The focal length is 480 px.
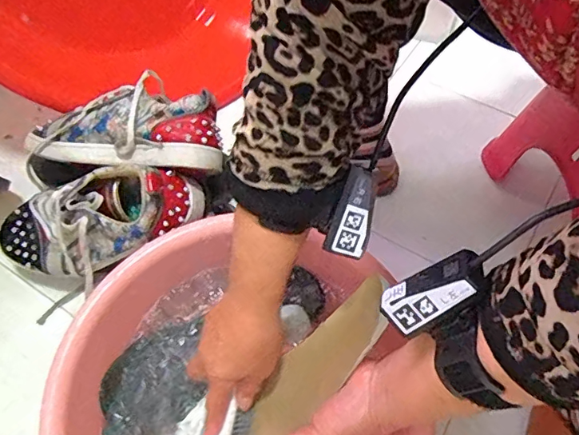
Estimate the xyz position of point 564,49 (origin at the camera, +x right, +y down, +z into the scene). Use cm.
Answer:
(12.6, -7.7, 21.3)

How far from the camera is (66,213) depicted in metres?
0.54

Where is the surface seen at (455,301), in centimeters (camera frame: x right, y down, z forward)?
(10.4, 5.3, 29.5)

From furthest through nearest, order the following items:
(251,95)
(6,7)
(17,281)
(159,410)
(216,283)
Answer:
(6,7)
(17,281)
(216,283)
(159,410)
(251,95)

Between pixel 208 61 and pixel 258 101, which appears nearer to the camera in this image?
pixel 258 101

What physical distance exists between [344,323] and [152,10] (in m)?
0.68

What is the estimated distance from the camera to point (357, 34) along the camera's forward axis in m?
0.27

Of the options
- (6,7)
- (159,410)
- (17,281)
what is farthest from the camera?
(6,7)

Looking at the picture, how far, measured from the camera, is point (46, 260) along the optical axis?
1.911 ft

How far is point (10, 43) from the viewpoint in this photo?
759mm

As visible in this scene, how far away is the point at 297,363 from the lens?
453 millimetres

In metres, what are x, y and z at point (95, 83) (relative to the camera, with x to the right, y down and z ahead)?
(-0.331, -0.229, 0.841)

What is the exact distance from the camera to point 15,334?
0.60m

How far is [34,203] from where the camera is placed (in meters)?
0.56

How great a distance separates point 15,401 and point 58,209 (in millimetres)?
227

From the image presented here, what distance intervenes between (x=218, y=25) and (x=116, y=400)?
2.232 ft

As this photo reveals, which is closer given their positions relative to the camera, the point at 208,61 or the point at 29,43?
the point at 29,43

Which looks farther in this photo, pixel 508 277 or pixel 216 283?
pixel 216 283

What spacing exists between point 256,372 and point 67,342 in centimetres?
18.5

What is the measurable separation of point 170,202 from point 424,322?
1.006 feet

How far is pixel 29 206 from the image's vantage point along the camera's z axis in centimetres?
57.8

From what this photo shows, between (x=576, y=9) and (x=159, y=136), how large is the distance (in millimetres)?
415

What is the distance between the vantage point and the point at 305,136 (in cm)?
31.4
